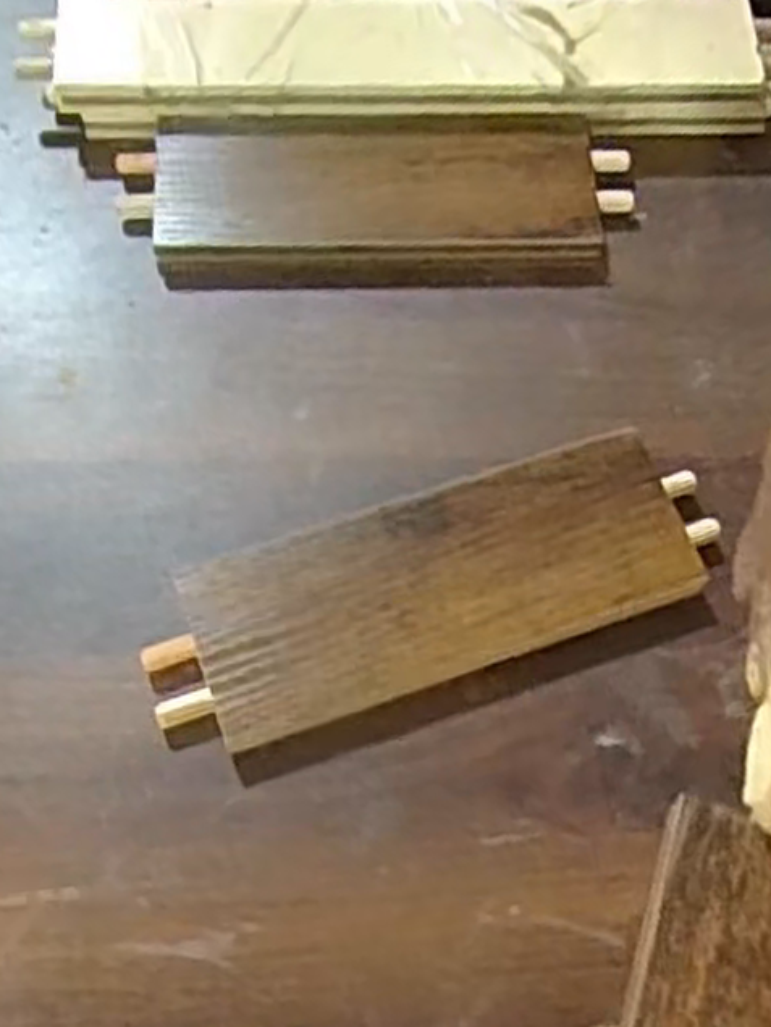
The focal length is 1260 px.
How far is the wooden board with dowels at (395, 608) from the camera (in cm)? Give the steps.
Edge pixels: (153, 705), (716, 518)
True size ≈ 20.9 cm
Size in the image = √((716 − 153)² + (705 − 518)²) = 593 px
Depth = focal length × true size ÷ size in the image = 1260 × 20.9 ÷ 593 = 44.4 cm
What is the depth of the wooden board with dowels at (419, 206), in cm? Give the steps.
Edge pixels: (149, 206), (634, 200)
True size ≈ 19.5 cm
Size in the image = √((634 − 149)² + (206 − 200)²) = 485 px
Depth = focal length × true size ÷ size in the image = 1260 × 19.5 ÷ 485 = 50.7 cm
